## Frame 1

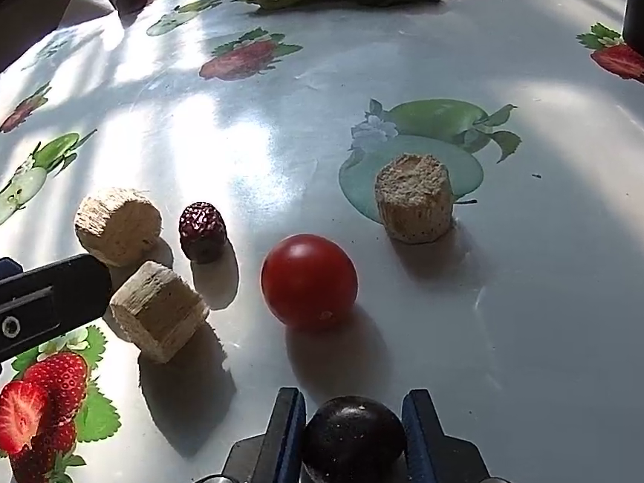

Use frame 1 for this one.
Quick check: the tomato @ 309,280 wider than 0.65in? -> yes
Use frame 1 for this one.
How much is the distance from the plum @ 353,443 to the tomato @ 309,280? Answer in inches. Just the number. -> 2.0
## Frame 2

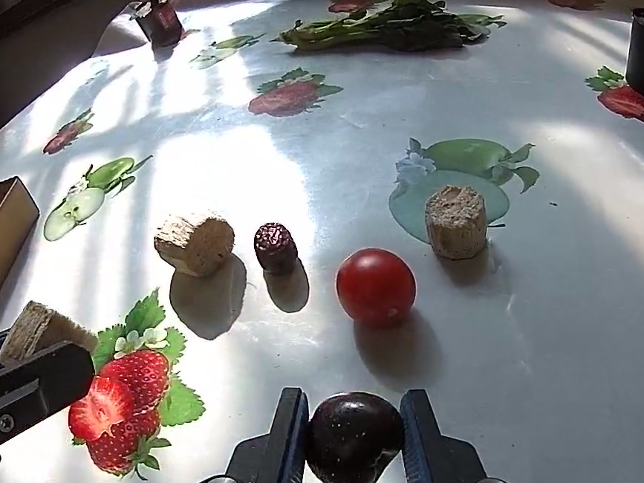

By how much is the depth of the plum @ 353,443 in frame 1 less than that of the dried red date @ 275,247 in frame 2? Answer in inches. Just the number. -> 3.8
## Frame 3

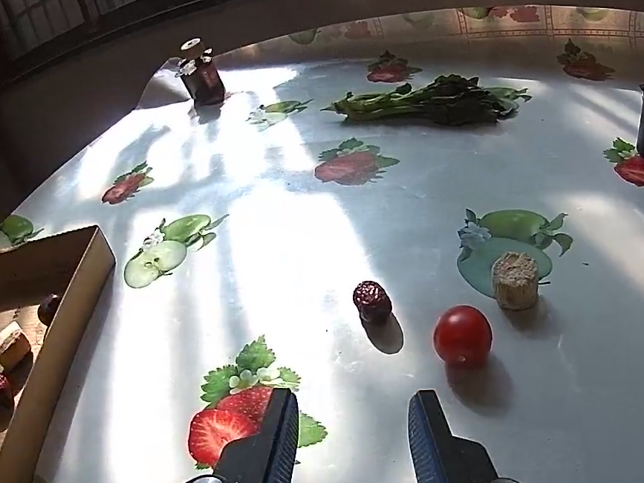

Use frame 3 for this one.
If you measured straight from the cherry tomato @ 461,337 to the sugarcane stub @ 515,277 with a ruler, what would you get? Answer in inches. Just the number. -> 2.1
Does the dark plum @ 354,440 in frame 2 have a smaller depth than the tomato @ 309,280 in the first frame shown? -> yes
